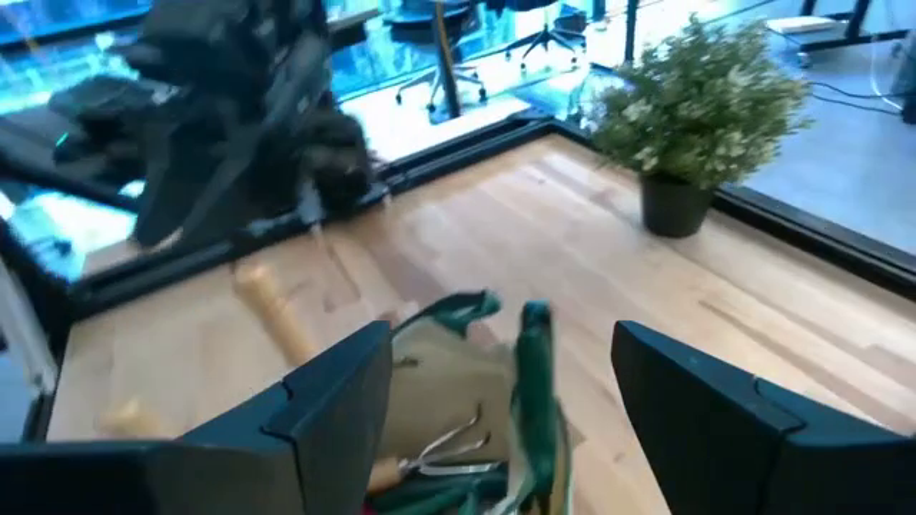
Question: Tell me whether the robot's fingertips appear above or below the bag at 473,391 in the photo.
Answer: above

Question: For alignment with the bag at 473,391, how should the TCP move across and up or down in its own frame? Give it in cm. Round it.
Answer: left 1 centimeter, down 12 centimeters

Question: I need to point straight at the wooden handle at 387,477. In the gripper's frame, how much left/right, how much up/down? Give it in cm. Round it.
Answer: left 6 centimeters, down 17 centimeters

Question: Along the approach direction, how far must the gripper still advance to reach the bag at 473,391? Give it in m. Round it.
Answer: ~0.14 meters

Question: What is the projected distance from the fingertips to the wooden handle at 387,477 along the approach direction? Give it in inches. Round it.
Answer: ~5 inches

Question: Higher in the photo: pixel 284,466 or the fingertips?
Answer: the fingertips

